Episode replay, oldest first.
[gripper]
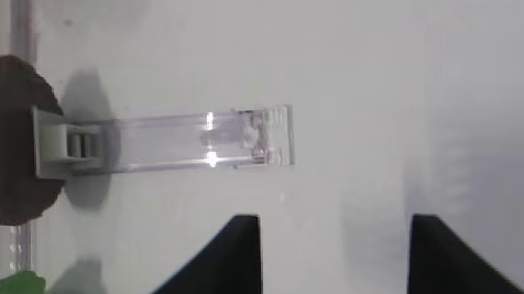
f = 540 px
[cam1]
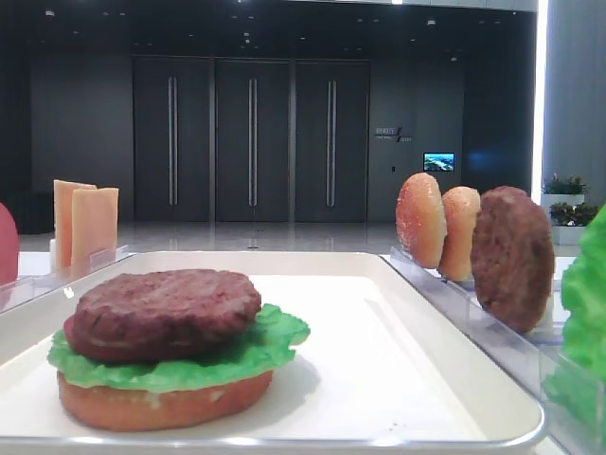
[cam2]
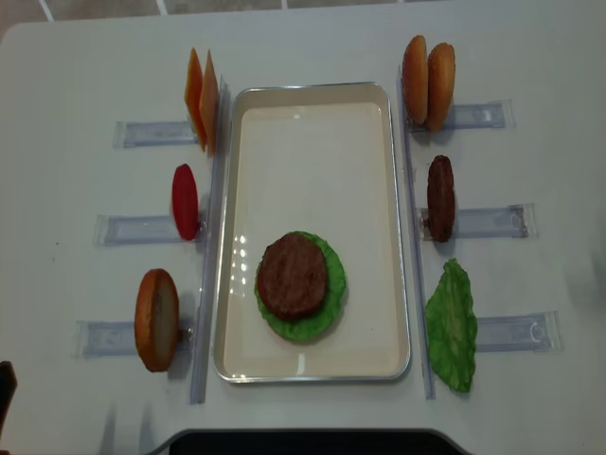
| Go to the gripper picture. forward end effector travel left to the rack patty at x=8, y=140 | 15 cm |
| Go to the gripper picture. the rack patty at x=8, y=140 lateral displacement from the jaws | left by 17 cm |
